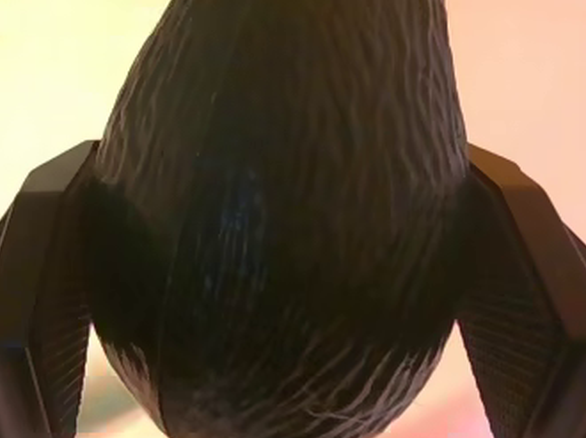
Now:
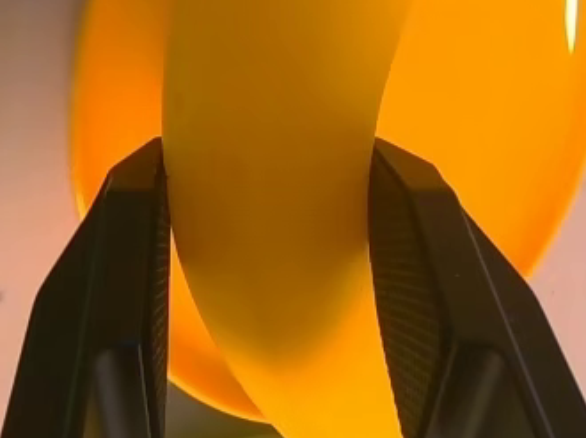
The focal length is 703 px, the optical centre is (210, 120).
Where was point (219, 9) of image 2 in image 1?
out of view
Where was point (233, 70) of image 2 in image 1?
out of view
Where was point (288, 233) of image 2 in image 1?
out of view
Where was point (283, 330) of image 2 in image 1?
out of view
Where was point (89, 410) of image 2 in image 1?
on the gripper
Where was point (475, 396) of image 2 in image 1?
on the gripper
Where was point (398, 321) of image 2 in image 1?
on the gripper
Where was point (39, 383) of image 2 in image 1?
on the gripper
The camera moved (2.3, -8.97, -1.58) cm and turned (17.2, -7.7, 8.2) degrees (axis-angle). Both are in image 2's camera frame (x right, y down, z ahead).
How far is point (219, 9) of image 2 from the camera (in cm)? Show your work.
Same point in image 1: out of view, so can't triangulate
Depth by eye ≈ 10.8 cm
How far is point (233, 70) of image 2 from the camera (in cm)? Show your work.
Same point in image 1: out of view, so can't triangulate
Depth by eye ≈ 10.8 cm
